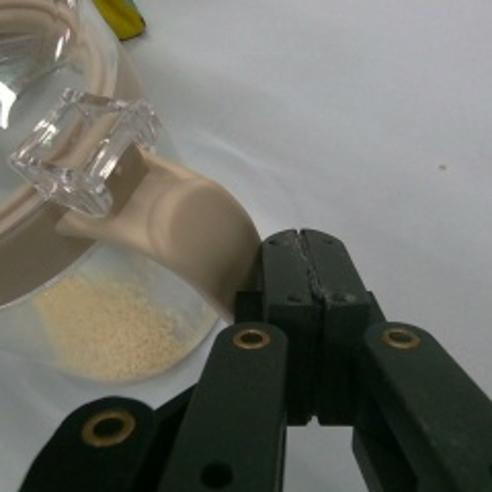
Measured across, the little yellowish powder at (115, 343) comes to 4.0cm.
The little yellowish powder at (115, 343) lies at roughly 16.0cm from the camera.
